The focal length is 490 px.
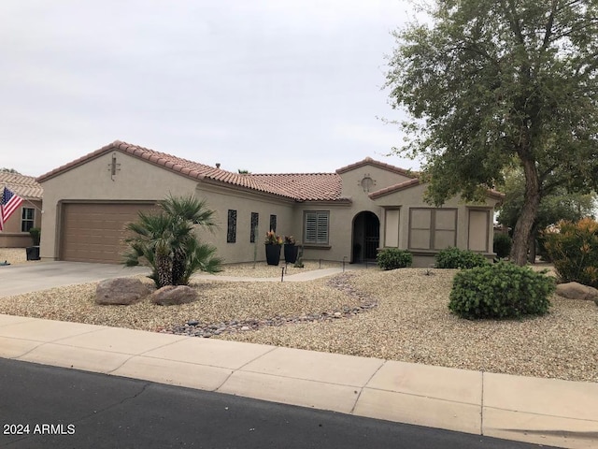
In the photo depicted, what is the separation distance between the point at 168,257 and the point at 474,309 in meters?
6.55

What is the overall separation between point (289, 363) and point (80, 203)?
15193 mm

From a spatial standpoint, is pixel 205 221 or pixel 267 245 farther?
pixel 267 245

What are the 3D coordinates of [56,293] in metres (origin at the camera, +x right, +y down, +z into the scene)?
(-5.49, 1.56, 11.03)

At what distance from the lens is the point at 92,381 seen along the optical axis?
5656mm

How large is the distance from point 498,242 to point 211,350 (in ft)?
76.1

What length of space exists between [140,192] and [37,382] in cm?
1249

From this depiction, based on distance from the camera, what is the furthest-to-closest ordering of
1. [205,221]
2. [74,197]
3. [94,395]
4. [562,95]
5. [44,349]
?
[74,197]
[205,221]
[562,95]
[44,349]
[94,395]

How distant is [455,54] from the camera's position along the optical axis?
1163 centimetres

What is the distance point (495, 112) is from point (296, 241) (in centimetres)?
1411

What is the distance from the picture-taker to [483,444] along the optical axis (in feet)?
13.7

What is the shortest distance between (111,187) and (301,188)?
10108 millimetres

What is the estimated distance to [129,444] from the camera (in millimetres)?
4055

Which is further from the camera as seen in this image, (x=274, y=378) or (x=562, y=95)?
(x=562, y=95)

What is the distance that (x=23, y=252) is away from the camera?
23391 mm

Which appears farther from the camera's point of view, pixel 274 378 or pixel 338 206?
pixel 338 206

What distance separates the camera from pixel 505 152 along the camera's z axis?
37.1 ft

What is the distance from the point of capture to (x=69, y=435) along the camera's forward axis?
4.20 meters

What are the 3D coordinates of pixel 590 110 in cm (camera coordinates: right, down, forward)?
(595, -232, 996)

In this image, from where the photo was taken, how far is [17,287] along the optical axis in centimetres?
1201

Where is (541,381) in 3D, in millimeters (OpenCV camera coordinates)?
(2809, 1813, 5641)

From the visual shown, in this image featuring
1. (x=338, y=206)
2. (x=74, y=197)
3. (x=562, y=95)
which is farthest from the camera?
(x=338, y=206)

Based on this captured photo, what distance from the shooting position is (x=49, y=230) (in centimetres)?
1897
